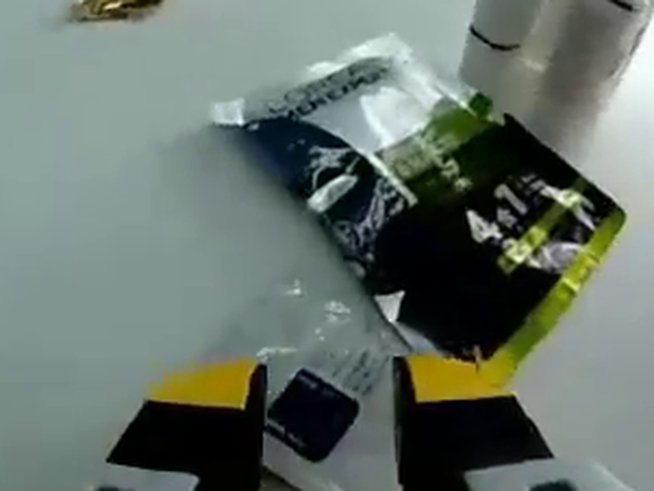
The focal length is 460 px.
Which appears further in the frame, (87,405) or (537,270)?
(537,270)

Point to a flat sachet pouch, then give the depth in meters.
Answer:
[461, 203], 0.173 meters

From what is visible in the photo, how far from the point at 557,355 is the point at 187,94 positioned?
0.632 ft

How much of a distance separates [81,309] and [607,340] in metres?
0.19

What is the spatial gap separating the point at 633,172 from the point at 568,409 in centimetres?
12.9

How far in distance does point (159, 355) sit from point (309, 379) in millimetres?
48

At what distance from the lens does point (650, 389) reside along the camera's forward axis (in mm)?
135

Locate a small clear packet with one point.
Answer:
[316, 376]

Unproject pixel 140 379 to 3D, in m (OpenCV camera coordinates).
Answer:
(-0.058, 0.045, 0.134)

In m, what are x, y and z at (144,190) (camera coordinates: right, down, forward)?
(-0.072, -0.020, 0.171)

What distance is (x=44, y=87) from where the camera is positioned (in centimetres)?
20.0

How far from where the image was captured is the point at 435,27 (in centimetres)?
24.8

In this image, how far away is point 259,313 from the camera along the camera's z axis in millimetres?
149

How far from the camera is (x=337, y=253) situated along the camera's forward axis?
6.36 inches

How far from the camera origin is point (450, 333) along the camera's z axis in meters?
0.15

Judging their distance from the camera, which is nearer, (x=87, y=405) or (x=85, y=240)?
(x=87, y=405)

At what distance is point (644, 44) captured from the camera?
270 mm

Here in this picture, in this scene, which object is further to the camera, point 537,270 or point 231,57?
point 231,57

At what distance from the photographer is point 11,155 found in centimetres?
17.6
